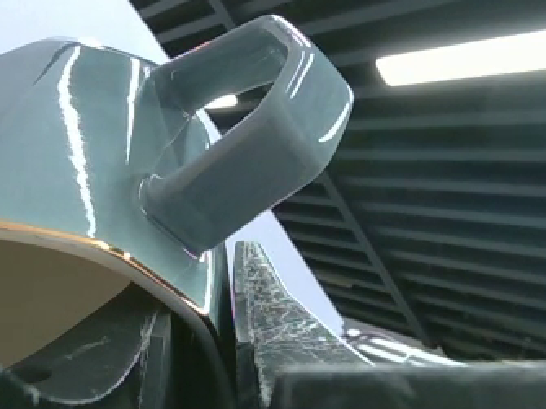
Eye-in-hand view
Q1. Give me the depth of the point at (383,25). Measure in metres. Answer in JSON.
A1. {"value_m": 2.33}

Q2. Estimate depth: the point at (331,83). Measure in metres. Answer in JSON.
A2. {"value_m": 0.12}

Q3. i need the depth for the point at (406,30)
Measure in metres. Answer in JSON.
A3. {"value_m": 2.27}

